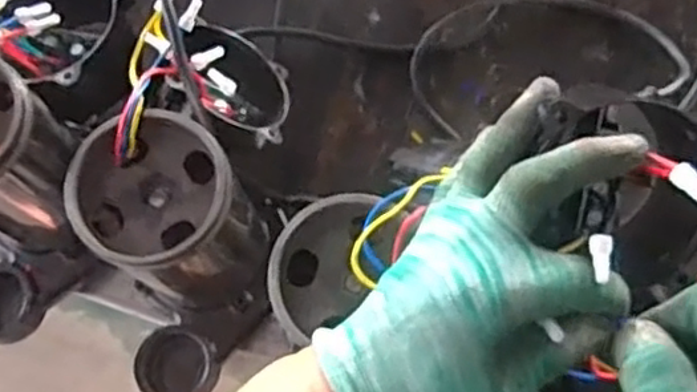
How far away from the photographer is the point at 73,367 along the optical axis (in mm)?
1427

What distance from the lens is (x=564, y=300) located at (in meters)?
0.345

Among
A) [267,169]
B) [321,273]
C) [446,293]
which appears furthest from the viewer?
[267,169]

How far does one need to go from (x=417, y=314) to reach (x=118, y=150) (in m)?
0.219

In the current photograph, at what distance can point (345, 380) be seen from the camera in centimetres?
36.1

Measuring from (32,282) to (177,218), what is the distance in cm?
18.0

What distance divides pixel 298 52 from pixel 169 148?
0.702 ft

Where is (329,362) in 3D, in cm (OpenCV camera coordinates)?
(-0.8, 7.4, 36.7)

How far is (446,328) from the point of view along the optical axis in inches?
13.65

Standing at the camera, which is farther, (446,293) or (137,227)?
(137,227)

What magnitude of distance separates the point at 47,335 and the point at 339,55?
0.977 meters

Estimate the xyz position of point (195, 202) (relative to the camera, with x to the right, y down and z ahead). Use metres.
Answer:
(-0.089, 0.004, 0.476)

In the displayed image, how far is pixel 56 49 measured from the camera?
1.904 ft

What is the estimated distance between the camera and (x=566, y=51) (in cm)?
67.2

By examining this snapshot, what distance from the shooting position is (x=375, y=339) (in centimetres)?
36.1

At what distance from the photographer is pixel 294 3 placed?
2.226 feet

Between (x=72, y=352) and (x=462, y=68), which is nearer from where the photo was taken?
(x=462, y=68)

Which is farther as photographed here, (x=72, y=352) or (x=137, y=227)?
(x=72, y=352)

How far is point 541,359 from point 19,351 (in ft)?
4.111

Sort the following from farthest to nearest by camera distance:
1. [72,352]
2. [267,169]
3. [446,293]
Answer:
[72,352], [267,169], [446,293]

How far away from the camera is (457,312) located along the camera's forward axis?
0.346m

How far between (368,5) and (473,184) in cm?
34.3

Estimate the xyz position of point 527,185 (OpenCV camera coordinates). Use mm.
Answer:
(78, -5, 353)
